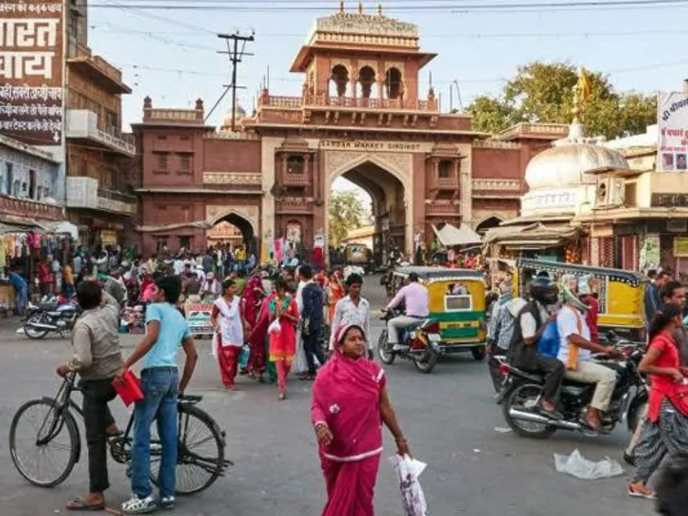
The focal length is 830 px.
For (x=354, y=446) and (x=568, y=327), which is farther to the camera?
(x=568, y=327)

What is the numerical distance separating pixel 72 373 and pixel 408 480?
8.69 feet

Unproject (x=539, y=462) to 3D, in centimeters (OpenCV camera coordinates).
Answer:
(149, 157, 639)

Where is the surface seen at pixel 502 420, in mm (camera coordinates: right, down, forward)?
(1550, 1585, 8140)

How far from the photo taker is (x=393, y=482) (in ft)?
19.0

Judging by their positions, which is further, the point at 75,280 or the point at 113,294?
the point at 75,280

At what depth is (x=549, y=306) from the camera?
7611mm

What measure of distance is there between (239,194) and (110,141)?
20.5ft

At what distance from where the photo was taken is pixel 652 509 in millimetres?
5091

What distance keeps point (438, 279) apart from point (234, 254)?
24005mm

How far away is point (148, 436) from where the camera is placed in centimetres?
511

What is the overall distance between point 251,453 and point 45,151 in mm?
27050

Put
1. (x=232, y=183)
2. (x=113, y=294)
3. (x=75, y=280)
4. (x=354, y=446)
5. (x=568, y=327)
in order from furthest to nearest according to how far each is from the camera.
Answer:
(x=232, y=183), (x=75, y=280), (x=113, y=294), (x=568, y=327), (x=354, y=446)

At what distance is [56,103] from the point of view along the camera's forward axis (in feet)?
104

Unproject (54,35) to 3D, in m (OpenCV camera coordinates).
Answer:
(-11.12, -8.53, 31.64)

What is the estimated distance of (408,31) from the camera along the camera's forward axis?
40066 mm

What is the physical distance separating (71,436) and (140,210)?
32856mm

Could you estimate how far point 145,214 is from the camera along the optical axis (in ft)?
122

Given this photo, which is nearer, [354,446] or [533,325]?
[354,446]

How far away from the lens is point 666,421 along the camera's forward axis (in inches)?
211

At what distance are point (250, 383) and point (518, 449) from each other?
4661 mm

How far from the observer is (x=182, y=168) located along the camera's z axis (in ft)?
122

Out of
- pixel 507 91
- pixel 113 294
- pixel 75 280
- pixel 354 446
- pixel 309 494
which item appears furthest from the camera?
pixel 507 91
